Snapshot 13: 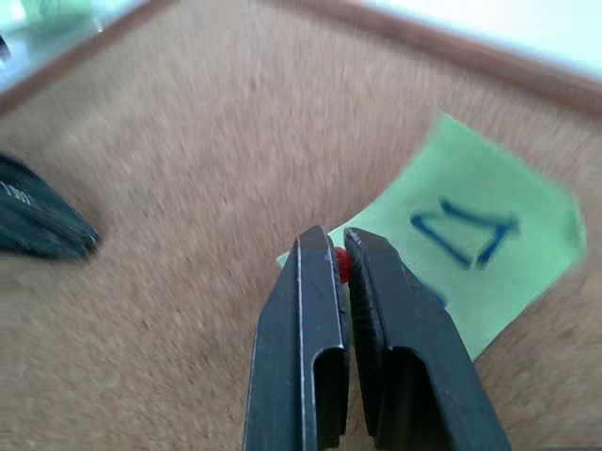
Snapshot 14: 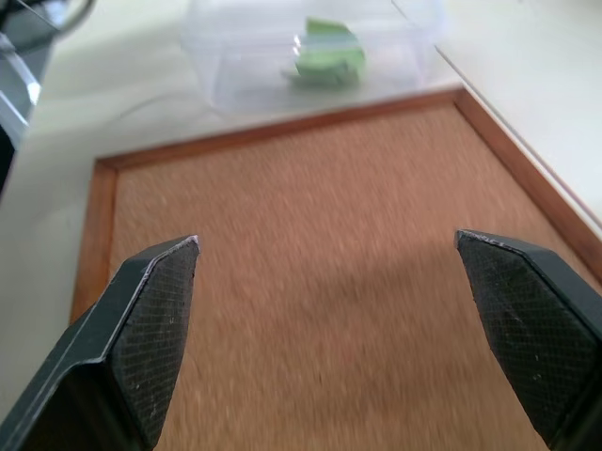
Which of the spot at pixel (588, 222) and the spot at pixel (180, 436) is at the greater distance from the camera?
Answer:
The spot at pixel (588, 222), I'd say.
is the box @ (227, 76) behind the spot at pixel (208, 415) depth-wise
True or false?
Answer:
True.
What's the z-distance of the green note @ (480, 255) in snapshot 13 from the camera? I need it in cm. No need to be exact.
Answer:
Looks like 12 cm.
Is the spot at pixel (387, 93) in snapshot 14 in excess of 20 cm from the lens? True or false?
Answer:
True.
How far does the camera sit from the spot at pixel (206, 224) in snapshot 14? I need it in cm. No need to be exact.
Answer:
24 cm.
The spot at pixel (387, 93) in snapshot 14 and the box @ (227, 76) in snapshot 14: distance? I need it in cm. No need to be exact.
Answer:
Straight line: 15 cm.
